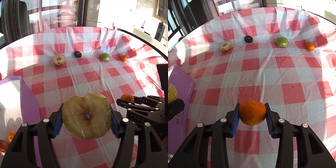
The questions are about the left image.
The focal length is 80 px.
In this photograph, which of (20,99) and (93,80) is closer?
(20,99)

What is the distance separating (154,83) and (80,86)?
1.380 feet

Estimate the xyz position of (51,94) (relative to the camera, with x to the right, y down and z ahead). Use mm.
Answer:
(-112, 38, 259)

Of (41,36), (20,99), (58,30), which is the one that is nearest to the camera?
(20,99)

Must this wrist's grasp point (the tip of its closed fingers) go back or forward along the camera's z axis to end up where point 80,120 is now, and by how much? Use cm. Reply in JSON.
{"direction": "back", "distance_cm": 4.3}

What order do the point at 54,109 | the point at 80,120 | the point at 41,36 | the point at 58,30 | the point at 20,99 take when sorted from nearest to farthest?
the point at 80,120
the point at 20,99
the point at 54,109
the point at 41,36
the point at 58,30

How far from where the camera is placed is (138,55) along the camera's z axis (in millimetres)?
365

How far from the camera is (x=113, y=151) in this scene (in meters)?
0.152

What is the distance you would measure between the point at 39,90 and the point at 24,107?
0.163 m

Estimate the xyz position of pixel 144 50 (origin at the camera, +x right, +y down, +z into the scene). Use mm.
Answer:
(344, -194, 323)

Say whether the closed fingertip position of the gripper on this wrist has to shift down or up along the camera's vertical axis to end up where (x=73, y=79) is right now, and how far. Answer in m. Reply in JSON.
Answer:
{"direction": "up", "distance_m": 0.052}

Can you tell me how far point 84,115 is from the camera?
90 millimetres

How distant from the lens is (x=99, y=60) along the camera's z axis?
0.414 m

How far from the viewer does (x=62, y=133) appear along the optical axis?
18.3cm

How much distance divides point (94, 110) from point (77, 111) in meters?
0.021

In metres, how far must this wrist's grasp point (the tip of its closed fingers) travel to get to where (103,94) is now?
0.159

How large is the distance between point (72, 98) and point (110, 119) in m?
0.055

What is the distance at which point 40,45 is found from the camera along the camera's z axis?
0.989 feet

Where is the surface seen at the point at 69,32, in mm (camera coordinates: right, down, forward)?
(-73, -253, 326)

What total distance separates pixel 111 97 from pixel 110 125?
0.196 metres

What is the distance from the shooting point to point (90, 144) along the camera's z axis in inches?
6.62

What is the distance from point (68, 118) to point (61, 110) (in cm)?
1.4

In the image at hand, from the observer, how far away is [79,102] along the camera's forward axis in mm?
99

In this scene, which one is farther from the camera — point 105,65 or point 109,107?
point 105,65

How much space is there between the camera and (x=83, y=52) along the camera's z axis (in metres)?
0.434

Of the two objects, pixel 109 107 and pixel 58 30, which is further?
pixel 58 30

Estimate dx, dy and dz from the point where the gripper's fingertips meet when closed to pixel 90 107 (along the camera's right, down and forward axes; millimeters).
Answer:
(5, -8, -34)
